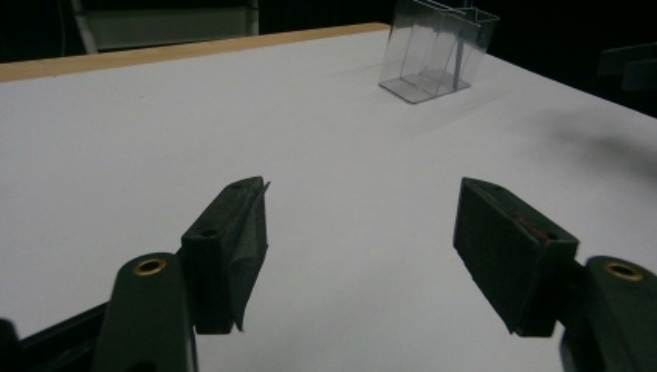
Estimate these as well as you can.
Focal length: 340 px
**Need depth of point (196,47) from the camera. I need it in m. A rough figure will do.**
Roughly 0.48 m from the viewpoint.

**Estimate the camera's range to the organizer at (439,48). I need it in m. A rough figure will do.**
Around 0.36 m.

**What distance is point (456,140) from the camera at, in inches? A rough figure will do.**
Close to 13 in.

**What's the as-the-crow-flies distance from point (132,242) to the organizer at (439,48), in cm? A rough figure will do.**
I'd say 33 cm.

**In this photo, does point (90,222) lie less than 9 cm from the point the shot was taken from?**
No

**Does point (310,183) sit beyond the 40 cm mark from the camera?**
No

